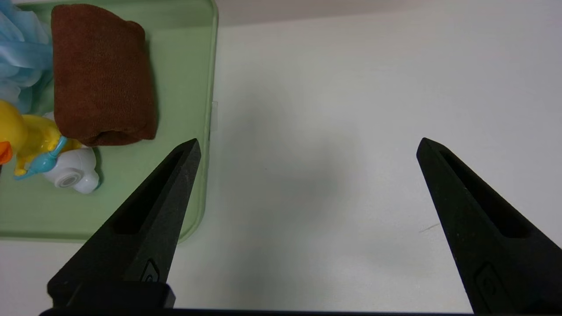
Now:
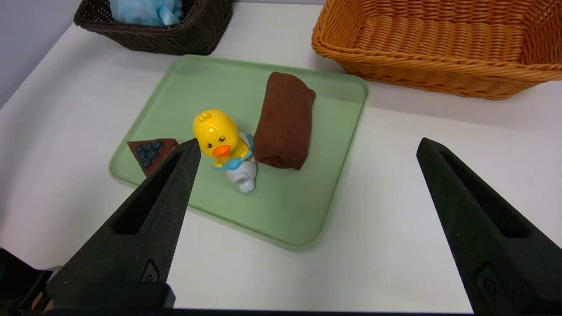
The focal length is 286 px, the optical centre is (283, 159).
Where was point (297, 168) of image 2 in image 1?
[151, 137]
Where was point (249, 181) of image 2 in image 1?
[87, 176]
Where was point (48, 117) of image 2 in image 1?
out of view
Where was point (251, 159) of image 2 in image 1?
[75, 145]
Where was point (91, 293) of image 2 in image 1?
on the gripper
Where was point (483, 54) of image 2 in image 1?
out of view
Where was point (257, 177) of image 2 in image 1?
[101, 166]
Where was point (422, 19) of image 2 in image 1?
out of view
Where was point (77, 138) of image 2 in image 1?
out of view
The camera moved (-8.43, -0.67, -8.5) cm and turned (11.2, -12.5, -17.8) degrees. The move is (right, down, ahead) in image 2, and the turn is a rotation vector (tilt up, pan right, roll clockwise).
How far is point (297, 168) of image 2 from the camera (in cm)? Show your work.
In image 1: (151, 137)
Lens distortion: small
With the camera's turn undone = (151, 137) rotated by (-11.2, 12.5, 17.8) degrees = (224, 165)
Shift in x = 224 − 297 = -73 px
Pixels from centre = 224 − 283 = -59 px
Depth = (focal length × move right − pixels from centre × move ahead) ÷ shift = (286 × (-8.43) − (-59) × (-8.5)) ÷ (-73) = (-2410.98 − 501.5) ÷ (-73) = -2912.48 ÷ (-73) = 39.9 cm
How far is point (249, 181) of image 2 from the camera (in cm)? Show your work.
In image 1: (87, 176)
Lens distortion: small
With the camera's turn undone = (87, 176) rotated by (-11.2, 12.5, 17.8) degrees = (161, 181)
Shift in x = 161 − 249 = -88 px
Pixels from centre = 161 − 283 = -122 px
Depth = (focal length × move right − pixels from centre × move ahead) ÷ shift = (286 × (-8.43) − (-122) × (-8.5)) ÷ (-88) = (-2410.98 − 1037) ÷ (-88) = -3447.98 ÷ (-88) = 39.2 cm
